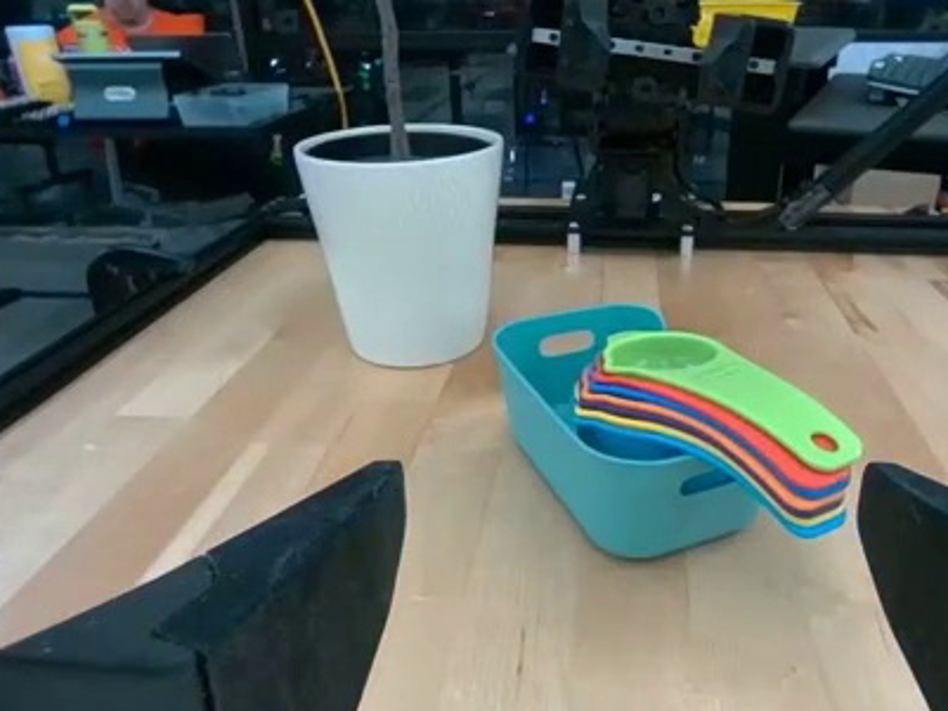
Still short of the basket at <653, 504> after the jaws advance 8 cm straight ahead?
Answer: Yes
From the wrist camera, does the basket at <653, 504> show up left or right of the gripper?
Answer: Right
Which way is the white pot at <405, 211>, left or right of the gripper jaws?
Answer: Left
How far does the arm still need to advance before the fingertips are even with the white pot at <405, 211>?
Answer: 0.359 m
